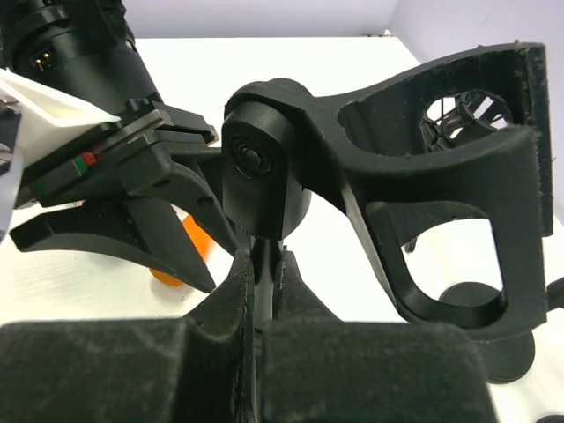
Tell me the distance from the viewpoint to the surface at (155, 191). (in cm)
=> 14.0
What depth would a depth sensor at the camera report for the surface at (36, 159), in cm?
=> 12.4
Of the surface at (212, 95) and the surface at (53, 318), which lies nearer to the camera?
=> surface at (53, 318)
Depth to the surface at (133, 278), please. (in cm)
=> 34.7
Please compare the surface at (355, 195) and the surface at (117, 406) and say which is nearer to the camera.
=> surface at (117, 406)
